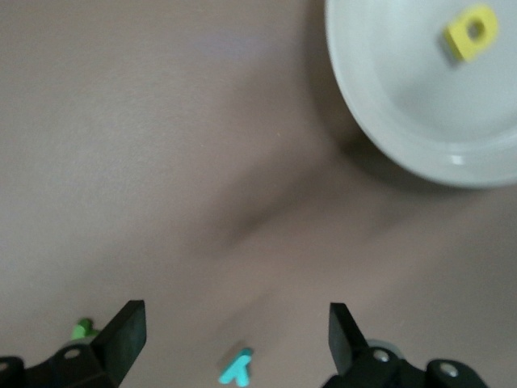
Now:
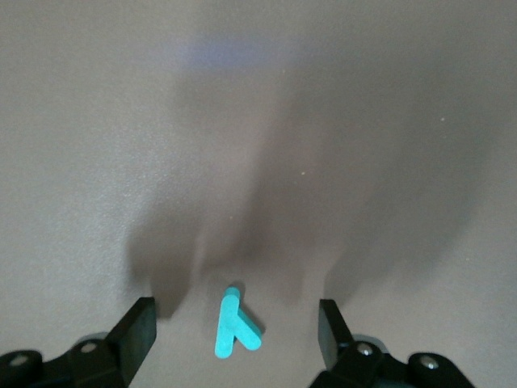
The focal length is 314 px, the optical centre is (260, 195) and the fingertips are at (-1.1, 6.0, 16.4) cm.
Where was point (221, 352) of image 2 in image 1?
[223, 380]
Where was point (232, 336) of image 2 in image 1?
[233, 375]
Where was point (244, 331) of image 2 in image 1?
[242, 375]
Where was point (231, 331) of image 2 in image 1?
[234, 372]
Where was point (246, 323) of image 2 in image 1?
[245, 372]
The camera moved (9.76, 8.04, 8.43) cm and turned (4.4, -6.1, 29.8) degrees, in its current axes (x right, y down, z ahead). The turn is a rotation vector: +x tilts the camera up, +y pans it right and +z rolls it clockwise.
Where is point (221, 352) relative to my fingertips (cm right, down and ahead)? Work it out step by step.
In image 1: (223, 380)
Lens distortion: small
Corrected for the turn = (223, 380) rotated by (-4.4, 6.1, -29.8) degrees = (363, 400)
Disparity in x = 363 - 221 = 142 px
Pixels from centre = 363 - 260 = 103 px
Depth = (focal length * move right - pixels from centre * move ahead) / disparity = (314 * 9.76 - 103 * 8.43) / 142 = (3064.64 - 868.29) / 142 = 2196.35 / 142 = 15.5 cm
Right of the camera = (x - centre x) * depth / focal length = (221 - 260) * 15.5 / 314 = -1.9 cm
Down from the camera = (y - centre y) * depth / focal length = (352 - 195) * 15.5 / 314 = 7.8 cm
From the fingertips = (right, down, depth) - fingertips = (-1.9, 7.8, 15.5) - (-1.1, 6.0, 16.4) = (-0.8, 1.8, -0.9) cm
Would the fingertips close on that exact spot? maybe
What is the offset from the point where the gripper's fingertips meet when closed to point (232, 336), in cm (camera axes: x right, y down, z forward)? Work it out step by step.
In image 1: (233, 375)
Lens distortion: small
Corrected for the turn = (233, 375) rotated by (-4.4, 6.1, -29.8) degrees = (370, 390)
Disparity in x = 370 - 232 = 138 px
Pixels from centre = 370 - 260 = 110 px
Depth = (focal length * move right - pixels from centre * move ahead) / disparity = (314 * 9.76 - 110 * 8.43) / 138 = (3064.64 - 927.3) / 138 = 2137.34 / 138 = 15.5 cm
Right of the camera = (x - centre x) * depth / focal length = (232 - 260) * 15.5 / 314 = -1.4 cm
Down from the camera = (y - centre y) * depth / focal length = (336 - 195) * 15.5 / 314 = 7.0 cm
From the fingertips = (right, down, depth) - fingertips = (-1.4, 7.0, 15.5) - (-1.1, 6.0, 16.4) = (-0.3, 1.0, -0.9) cm
Would the fingertips close on that exact spot? yes
